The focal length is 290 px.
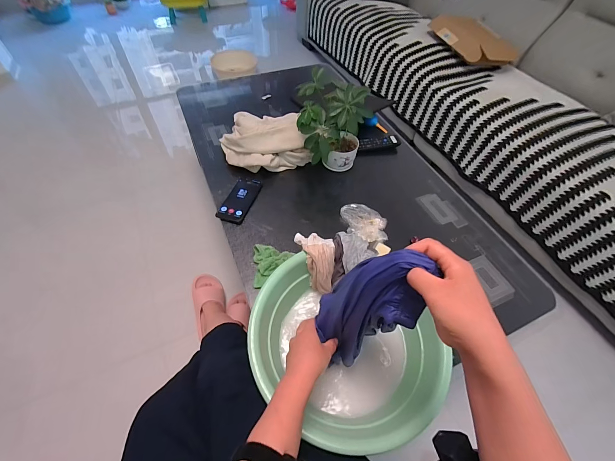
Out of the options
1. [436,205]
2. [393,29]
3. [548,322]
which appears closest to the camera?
[436,205]

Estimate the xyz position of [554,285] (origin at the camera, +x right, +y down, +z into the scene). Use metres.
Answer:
(1.053, 0.233, 1.223)

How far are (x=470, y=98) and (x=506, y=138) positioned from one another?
0.844 ft

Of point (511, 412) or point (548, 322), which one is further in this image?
point (548, 322)

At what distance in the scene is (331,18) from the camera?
187.2 cm

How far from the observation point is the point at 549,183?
104.3cm

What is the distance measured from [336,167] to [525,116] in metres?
0.887

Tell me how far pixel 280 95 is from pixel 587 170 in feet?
3.694

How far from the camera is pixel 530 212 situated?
3.712ft

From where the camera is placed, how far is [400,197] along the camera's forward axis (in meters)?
1.040

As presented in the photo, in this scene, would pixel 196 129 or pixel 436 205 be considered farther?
pixel 196 129

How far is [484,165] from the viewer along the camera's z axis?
122.1 cm

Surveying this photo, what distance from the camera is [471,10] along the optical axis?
152.0 cm

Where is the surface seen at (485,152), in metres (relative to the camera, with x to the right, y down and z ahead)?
(0.742, -0.327, 1.196)

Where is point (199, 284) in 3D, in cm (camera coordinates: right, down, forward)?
(-39.1, 19.6, 103.5)

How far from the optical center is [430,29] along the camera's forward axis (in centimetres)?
148.1

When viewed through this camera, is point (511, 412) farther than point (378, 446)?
No

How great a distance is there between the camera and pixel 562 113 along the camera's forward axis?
3.786ft

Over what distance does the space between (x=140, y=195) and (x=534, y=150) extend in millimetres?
1684

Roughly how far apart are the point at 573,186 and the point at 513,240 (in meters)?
0.341

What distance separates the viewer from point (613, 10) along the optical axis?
3.543ft

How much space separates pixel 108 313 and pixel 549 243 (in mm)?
1747

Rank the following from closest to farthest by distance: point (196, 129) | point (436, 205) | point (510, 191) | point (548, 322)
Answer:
1. point (436, 205)
2. point (196, 129)
3. point (510, 191)
4. point (548, 322)
